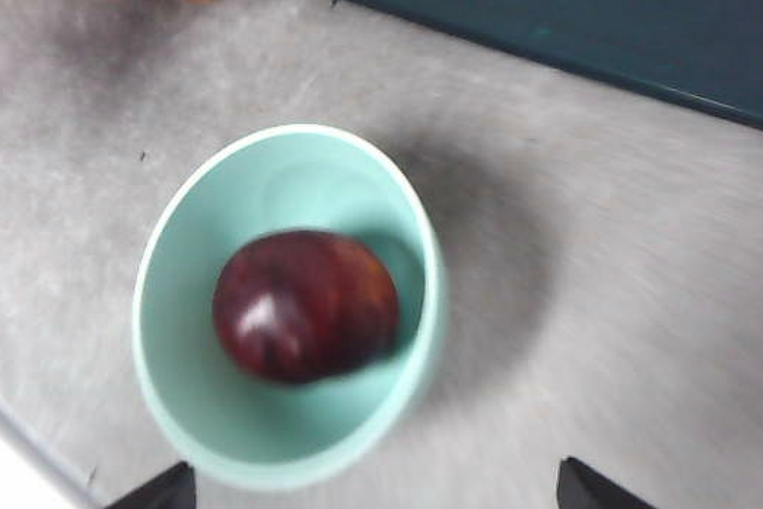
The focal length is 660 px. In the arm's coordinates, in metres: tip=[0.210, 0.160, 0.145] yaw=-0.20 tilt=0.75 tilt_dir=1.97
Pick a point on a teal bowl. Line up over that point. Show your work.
Teal bowl: pixel (258, 435)
Where the gripper would land: (540, 480)
Offset right in the image ≈ -0.096 m
Offset up in the image ≈ 0.015 m
Image right, in the arm's axes = (cos(yaw), sin(yaw)) = (cos(-0.20), sin(-0.20)) = (0.980, -0.199)
Image up, in the arm's axes = (-sin(yaw), cos(yaw)) = (0.199, 0.980)
Move = offset right × image right + offset up × image up = -0.096 × (0.980, -0.199) + 0.015 × (0.199, 0.980) = (-0.091, 0.034) m
Goal = tip + move = (0.210, 0.160) + (-0.091, 0.034) = (0.119, 0.194) m
Length of the move = √((-0.091)² + 0.034²) = 0.097 m
Lined up before moving (within 0.02 m)? 0.097 ≥ 0.02, so no
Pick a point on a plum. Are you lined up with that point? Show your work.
Plum: pixel (304, 302)
Where the gripper would land: (540, 480)
Offset right in the image ≈ -0.057 m
Offset up in the image ≈ 0.055 m
Image right, in the arm's axes = (cos(yaw), sin(yaw)) = (cos(-0.20), sin(-0.20)) = (0.980, -0.199)
Image up, in the arm's axes = (-sin(yaw), cos(yaw)) = (0.199, 0.980)
Move = offset right × image right + offset up × image up = -0.057 × (0.980, -0.199) + 0.055 × (0.199, 0.980) = (-0.045, 0.065) m
Goal = tip + move = (0.210, 0.160) + (-0.045, 0.065) = (0.165, 0.225) m
Length of the move = √((-0.045)² + 0.065²) = 0.079 m
Lined up (within 0.02 m)? 0.079 ≥ 0.02, so no
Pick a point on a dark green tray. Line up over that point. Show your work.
Dark green tray: pixel (733, 47)
Where the gripper would land: (540, 480)
Offset right in the image ≈ 0.072 m
Offset up in the image ≈ 0.142 m
Image right, in the arm's axes = (cos(yaw), sin(yaw)) = (cos(-0.20), sin(-0.20)) = (0.980, -0.199)
Image up, in the arm's axes = (-sin(yaw), cos(yaw)) = (0.199, 0.980)
Move = offset right × image right + offset up × image up = 0.072 × (0.980, -0.199) + 0.142 × (0.199, 0.980) = (0.099, 0.125) m
Goal = tip + move = (0.210, 0.160) + (0.099, 0.125) = (0.309, 0.285) m
Length of the move = √(0.099² + 0.125²) = 0.159 m
Lined up before moving (within 0.02 m)? 0.159 ≥ 0.02, so no
